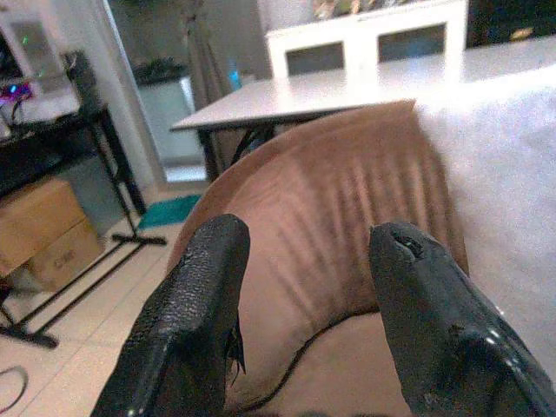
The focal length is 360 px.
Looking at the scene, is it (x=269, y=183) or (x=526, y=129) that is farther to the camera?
(x=269, y=183)

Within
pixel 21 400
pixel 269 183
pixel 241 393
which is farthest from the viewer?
pixel 21 400

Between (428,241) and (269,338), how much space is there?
53.8cm

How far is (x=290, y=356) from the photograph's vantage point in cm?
62.3

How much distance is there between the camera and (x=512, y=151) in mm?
289

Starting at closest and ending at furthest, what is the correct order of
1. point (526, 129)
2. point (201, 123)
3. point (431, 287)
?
point (431, 287), point (526, 129), point (201, 123)

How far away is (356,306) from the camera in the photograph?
0.714 meters

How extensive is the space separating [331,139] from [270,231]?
0.734 feet

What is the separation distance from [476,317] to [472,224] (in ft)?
1.001

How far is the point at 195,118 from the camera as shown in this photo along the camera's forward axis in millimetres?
1010

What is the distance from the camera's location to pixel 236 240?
8.2 cm

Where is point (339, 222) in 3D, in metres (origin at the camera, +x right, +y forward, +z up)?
(0.106, 0.669, -0.026)

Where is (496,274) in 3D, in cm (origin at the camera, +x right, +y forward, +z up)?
(19.8, 32.7, -6.0)

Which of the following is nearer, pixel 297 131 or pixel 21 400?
pixel 297 131

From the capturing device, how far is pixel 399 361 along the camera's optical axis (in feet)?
0.263

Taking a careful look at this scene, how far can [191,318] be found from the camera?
2.37 inches

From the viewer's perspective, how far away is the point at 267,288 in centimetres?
58.4

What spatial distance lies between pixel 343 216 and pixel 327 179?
0.077 m

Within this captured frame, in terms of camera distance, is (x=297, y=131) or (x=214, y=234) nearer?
(x=214, y=234)

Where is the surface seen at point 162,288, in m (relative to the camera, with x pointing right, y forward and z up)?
(-0.023, 0.067, -0.015)

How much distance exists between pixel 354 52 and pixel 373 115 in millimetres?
774

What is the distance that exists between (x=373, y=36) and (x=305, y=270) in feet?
3.458

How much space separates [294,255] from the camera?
63.1 cm
